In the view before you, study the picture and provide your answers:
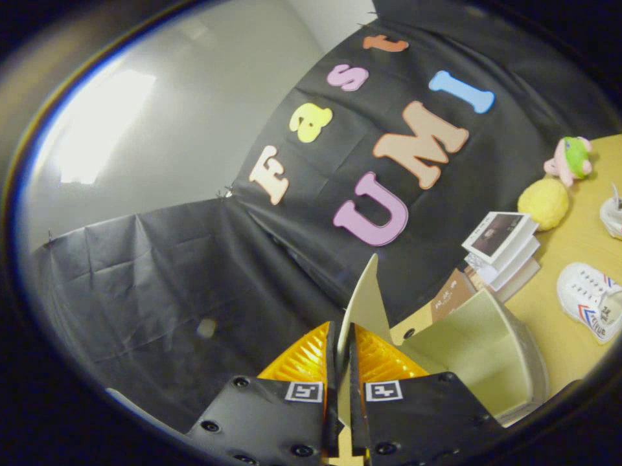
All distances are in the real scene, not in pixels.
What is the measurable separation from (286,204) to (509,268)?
1.143 m

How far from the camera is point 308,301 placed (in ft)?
3.414

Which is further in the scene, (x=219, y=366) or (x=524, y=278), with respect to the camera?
(x=219, y=366)

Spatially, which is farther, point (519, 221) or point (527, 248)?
point (519, 221)

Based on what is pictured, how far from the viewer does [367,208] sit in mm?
1005

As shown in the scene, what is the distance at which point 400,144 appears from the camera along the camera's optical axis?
0.828 meters

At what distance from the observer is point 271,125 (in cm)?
117.0

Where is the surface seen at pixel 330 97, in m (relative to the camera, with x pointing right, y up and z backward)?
(0.065, 0.848, -0.929)

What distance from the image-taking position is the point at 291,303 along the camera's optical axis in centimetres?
99.2

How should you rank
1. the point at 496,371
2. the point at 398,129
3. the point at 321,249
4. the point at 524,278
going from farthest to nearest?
the point at 321,249 → the point at 398,129 → the point at 524,278 → the point at 496,371

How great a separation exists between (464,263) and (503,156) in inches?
23.68

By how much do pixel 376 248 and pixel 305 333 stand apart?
588 mm

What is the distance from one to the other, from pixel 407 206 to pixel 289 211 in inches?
26.36

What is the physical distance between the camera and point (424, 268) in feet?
2.969

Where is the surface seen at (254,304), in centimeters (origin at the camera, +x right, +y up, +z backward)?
(-26.4, -35.9, -88.0)

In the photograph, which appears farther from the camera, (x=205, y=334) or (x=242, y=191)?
(x=242, y=191)

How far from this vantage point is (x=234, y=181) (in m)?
1.489

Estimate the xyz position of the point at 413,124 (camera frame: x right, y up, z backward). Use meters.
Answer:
(0.438, 0.578, -0.763)

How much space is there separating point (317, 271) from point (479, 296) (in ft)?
3.237

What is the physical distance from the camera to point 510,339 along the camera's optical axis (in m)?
0.205

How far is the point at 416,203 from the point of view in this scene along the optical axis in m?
0.866

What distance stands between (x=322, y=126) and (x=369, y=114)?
10.25 inches

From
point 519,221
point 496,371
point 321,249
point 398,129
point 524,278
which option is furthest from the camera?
point 321,249
